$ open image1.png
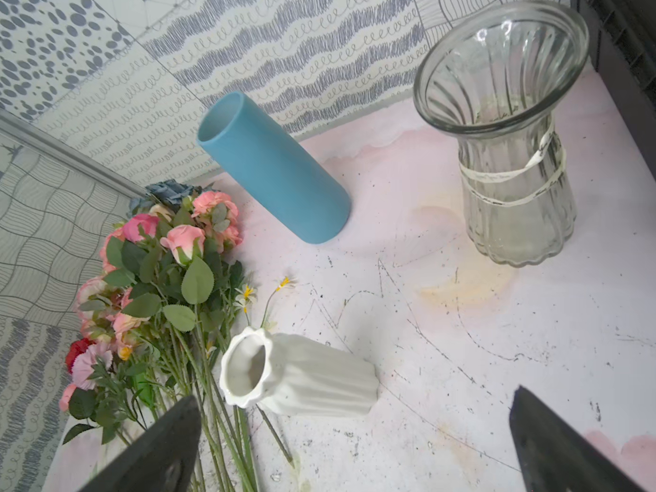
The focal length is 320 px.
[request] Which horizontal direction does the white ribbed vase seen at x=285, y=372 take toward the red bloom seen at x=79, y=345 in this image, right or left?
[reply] Left.
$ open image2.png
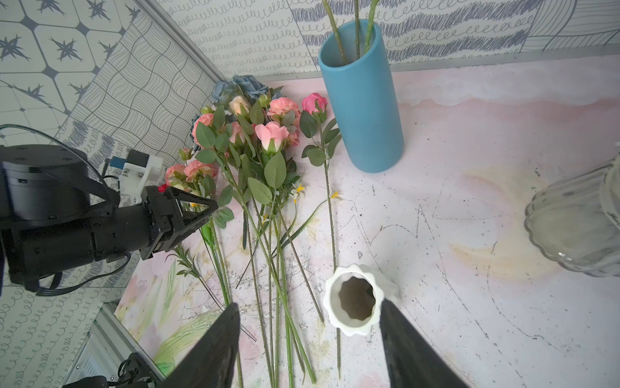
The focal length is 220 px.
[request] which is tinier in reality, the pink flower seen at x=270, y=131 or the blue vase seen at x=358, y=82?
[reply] The pink flower.
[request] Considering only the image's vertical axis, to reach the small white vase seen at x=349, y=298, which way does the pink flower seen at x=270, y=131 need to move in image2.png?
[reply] Down.
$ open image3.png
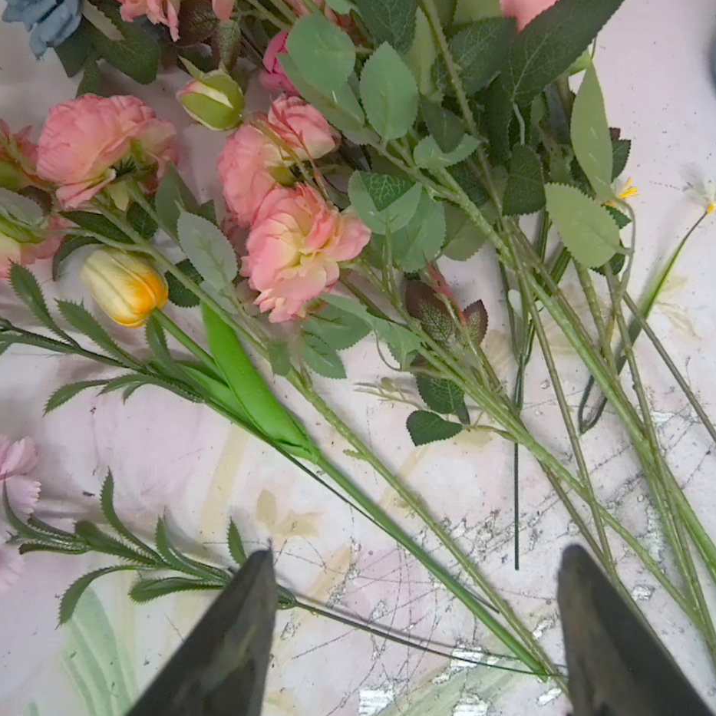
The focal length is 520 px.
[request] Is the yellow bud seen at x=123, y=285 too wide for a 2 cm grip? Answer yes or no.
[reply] Yes.
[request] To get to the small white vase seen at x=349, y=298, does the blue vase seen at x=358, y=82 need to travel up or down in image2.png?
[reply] Down.
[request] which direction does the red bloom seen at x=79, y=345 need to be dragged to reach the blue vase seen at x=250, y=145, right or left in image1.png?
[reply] Right.
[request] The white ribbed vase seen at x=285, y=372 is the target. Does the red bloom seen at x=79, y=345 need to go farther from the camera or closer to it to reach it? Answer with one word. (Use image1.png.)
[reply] Closer.
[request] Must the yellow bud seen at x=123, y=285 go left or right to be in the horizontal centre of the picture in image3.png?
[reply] Right.
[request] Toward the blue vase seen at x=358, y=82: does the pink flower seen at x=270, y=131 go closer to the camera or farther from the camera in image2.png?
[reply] Closer.
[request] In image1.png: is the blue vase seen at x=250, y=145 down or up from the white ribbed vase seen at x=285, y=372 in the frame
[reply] Up.
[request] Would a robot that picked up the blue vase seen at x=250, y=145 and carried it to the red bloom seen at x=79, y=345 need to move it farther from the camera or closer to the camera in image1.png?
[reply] Farther.
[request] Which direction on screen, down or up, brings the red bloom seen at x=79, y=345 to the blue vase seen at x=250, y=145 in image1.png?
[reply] Up.
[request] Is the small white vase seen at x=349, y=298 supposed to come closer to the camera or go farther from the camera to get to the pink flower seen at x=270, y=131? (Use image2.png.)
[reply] Farther.
